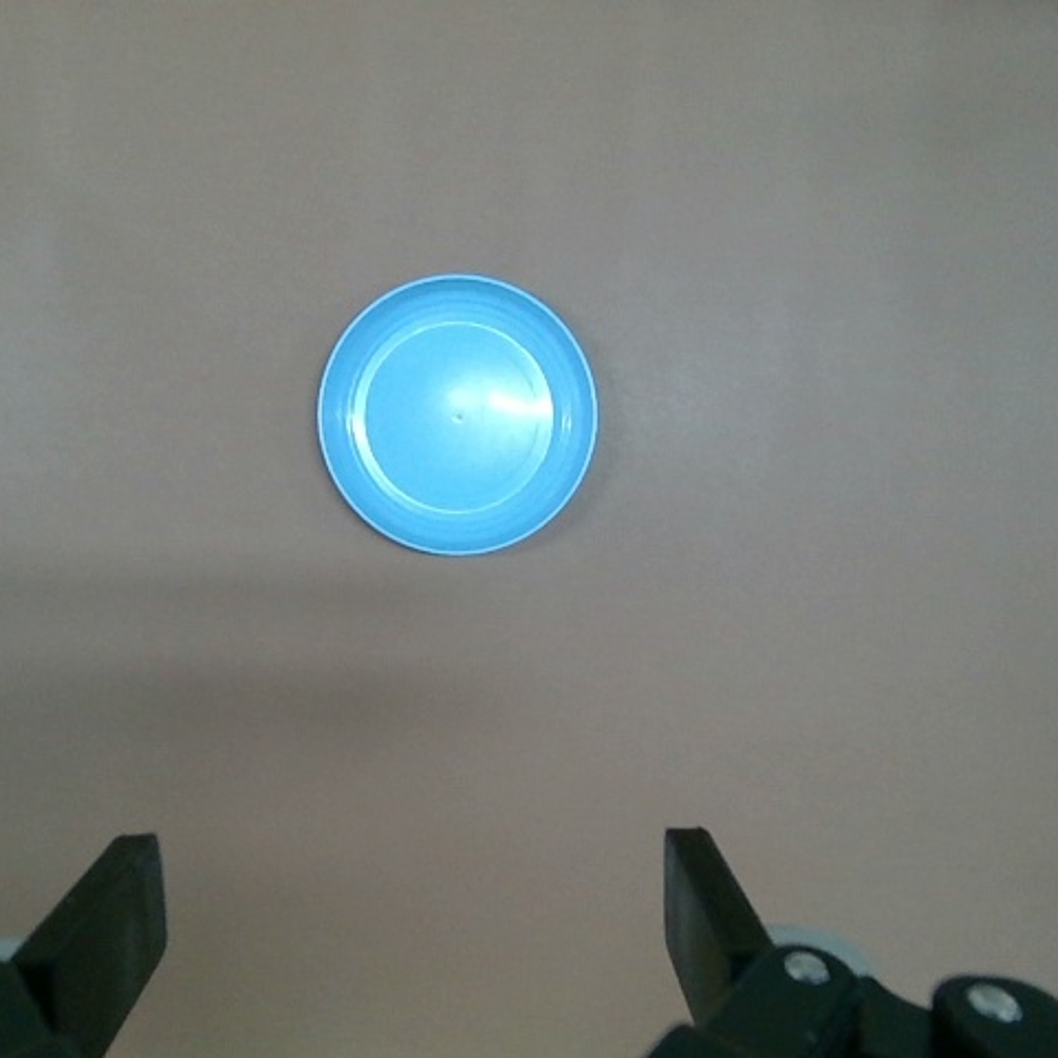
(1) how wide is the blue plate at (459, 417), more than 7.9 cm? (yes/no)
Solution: Yes
